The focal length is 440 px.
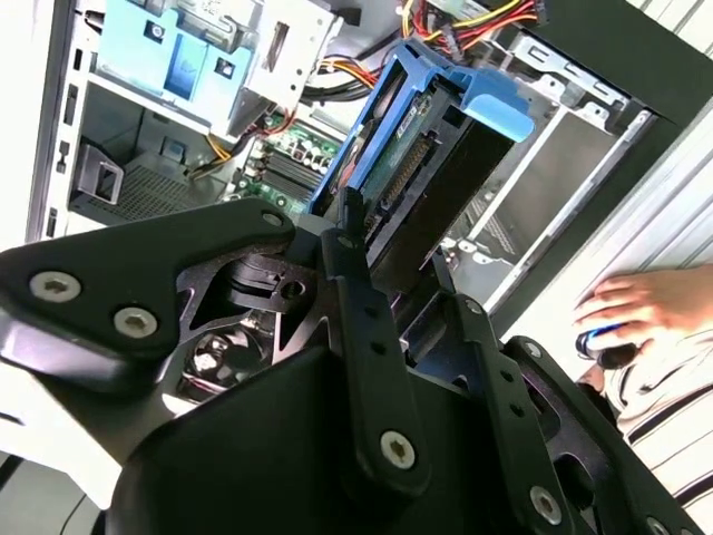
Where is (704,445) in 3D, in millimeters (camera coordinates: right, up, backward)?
(504, -259, -629)

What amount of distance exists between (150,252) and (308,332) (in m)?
0.039

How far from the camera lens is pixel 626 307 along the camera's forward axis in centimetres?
49.5

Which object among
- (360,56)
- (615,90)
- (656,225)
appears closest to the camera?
(615,90)

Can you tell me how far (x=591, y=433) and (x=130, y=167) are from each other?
423mm

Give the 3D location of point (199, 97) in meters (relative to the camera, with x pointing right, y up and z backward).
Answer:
(-0.095, 0.102, -0.267)

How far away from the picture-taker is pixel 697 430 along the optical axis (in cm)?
62.9

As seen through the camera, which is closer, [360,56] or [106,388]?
[106,388]

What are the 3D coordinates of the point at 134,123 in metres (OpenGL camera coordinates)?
(-0.209, 0.134, -0.413)

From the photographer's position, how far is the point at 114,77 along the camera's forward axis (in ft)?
0.884

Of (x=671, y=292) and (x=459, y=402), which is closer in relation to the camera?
(x=459, y=402)

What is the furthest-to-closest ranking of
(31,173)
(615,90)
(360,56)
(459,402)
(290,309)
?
1. (360,56)
2. (31,173)
3. (615,90)
4. (290,309)
5. (459,402)

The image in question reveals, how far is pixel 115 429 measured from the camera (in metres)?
0.063

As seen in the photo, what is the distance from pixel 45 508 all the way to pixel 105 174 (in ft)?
5.015

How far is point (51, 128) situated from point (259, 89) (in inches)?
5.38

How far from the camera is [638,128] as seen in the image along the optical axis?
0.889 ft

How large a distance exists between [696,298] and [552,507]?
0.549 m

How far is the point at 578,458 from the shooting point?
9.8 cm

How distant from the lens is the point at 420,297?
138 mm

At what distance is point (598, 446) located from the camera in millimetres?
95

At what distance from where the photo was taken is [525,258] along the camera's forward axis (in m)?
0.321

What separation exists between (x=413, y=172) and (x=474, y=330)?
5.1 centimetres

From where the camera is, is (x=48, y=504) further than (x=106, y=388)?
Yes
